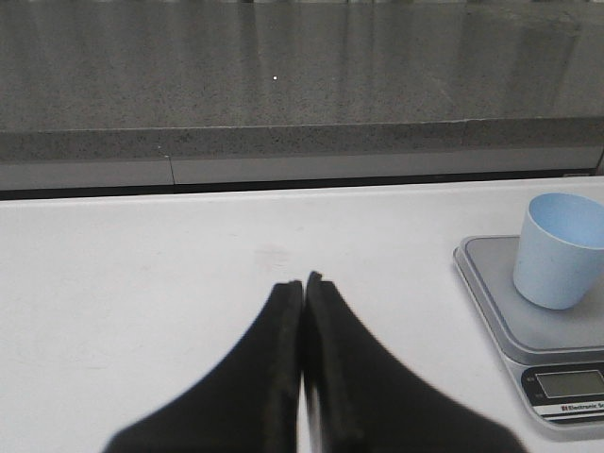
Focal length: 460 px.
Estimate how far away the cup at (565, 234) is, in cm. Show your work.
Actual span ≈ 10.1 cm
Opposite edges: (551, 307), (573, 194)
Span in pixels = √((573 − 551)² + (307 − 194)²) = 115 px
Depth = focal length × actual span ÷ span in pixels = 460 × 10.1 ÷ 115 = 40.4 cm
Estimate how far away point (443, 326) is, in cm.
44.0
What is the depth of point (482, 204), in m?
0.601
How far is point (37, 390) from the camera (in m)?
0.377
